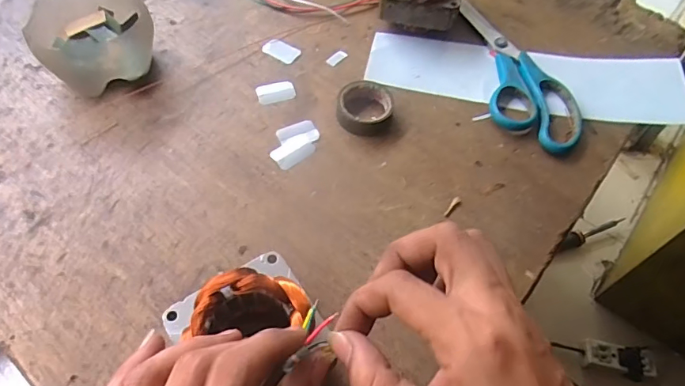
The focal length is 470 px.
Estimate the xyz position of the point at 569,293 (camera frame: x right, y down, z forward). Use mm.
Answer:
(422, 186, 878)

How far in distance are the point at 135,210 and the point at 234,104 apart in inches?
4.88

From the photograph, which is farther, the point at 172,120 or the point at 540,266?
the point at 172,120

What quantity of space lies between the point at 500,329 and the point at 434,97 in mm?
271

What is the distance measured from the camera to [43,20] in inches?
15.13

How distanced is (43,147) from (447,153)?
322 millimetres

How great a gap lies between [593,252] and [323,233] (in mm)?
768

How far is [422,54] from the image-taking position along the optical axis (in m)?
0.461

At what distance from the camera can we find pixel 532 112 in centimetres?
41.5

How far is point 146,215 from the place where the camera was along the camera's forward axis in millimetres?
344

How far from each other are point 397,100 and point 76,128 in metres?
0.269

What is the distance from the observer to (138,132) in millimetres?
384

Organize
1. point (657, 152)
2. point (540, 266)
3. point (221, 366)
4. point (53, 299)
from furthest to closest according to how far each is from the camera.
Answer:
point (657, 152) → point (540, 266) → point (53, 299) → point (221, 366)

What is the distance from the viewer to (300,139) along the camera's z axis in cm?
39.0

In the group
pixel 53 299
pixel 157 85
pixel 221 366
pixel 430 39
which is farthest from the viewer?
pixel 430 39

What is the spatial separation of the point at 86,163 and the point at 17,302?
11.2 cm

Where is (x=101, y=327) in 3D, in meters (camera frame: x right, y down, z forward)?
(-0.152, 0.085, 0.298)

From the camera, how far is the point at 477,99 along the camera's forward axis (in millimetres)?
429

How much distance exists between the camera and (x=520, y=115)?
426 millimetres

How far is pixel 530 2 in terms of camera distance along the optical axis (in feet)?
1.700

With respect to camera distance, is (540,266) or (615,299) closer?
(540,266)

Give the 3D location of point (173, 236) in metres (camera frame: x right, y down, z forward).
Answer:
(-0.120, 0.031, 0.336)

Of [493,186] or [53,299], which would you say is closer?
[53,299]
